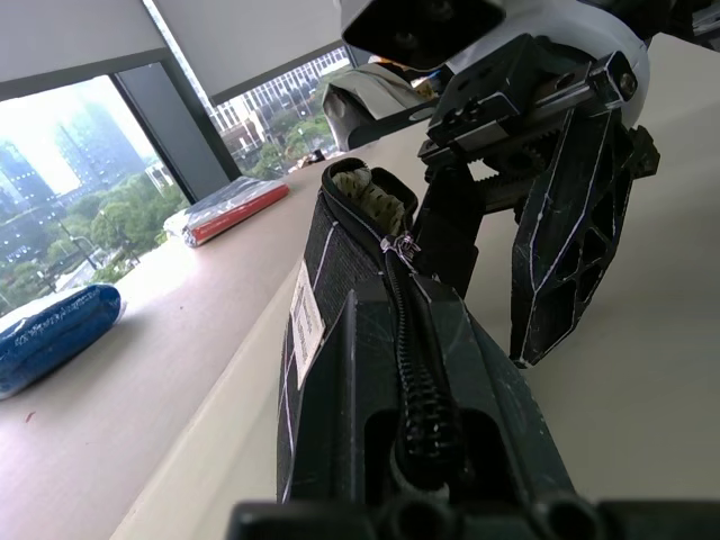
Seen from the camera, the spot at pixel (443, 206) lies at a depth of 175 millimetres.
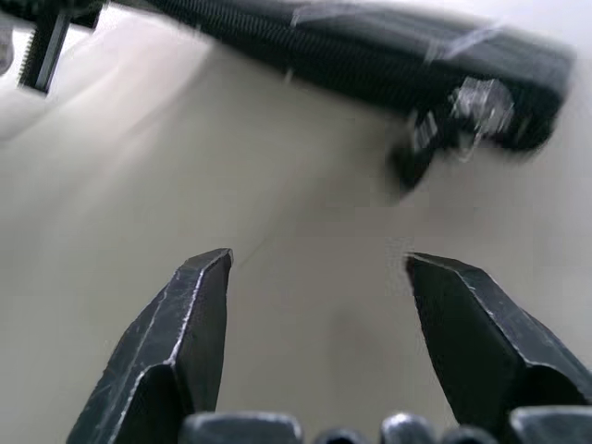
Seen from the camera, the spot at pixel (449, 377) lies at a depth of 77 millimetres.
